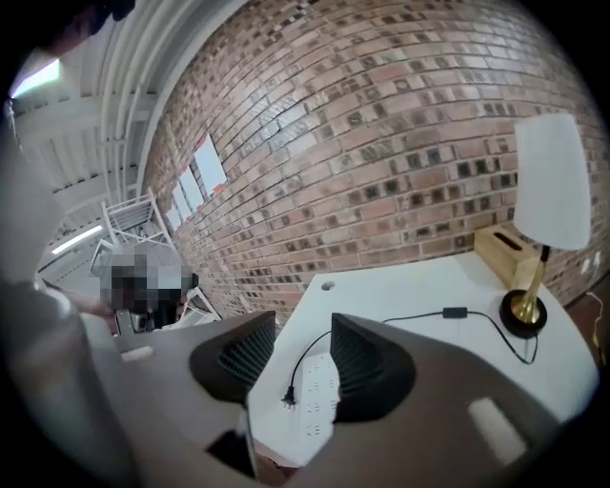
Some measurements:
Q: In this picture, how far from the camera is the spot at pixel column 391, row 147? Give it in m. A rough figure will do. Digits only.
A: 0.35
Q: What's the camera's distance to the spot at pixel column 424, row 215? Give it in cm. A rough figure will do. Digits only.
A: 39
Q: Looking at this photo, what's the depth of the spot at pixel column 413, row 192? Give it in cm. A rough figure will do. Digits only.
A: 38
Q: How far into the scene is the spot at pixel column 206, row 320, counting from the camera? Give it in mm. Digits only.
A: 1589
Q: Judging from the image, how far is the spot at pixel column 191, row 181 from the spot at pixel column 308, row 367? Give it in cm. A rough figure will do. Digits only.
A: 118
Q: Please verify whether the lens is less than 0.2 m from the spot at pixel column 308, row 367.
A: no
